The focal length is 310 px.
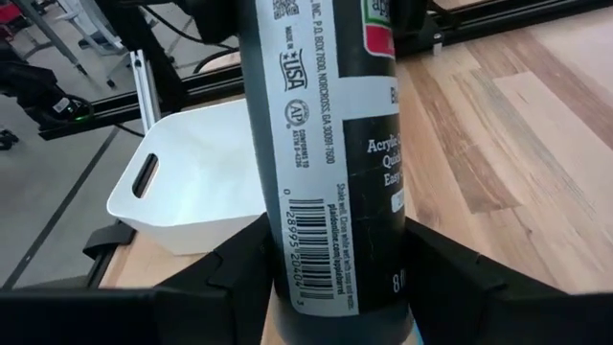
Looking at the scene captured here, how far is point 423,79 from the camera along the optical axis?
40.9cm

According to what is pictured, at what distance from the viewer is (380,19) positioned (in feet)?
0.24

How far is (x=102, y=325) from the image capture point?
36 mm

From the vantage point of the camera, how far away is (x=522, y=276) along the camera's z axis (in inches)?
2.57

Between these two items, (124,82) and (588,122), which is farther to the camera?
(124,82)

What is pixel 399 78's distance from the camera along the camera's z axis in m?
0.42

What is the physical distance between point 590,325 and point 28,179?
9.207 feet

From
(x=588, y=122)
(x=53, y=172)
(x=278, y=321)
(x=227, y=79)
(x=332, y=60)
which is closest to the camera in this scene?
(x=332, y=60)

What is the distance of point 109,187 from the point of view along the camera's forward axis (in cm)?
180.3

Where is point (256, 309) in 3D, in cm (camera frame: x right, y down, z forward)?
(-1.3, 3.4, 7.9)

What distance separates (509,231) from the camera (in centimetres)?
24.6

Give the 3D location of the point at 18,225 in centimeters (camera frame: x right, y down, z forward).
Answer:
(-165.0, 29.5, 177.3)

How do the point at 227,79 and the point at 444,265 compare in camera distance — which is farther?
the point at 227,79

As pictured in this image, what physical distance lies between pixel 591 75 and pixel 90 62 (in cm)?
378.3

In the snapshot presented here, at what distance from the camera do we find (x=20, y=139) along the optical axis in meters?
2.55

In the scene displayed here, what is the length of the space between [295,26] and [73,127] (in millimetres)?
641

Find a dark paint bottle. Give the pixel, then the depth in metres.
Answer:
(329,144), 0.073 metres

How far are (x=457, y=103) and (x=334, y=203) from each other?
1.129ft
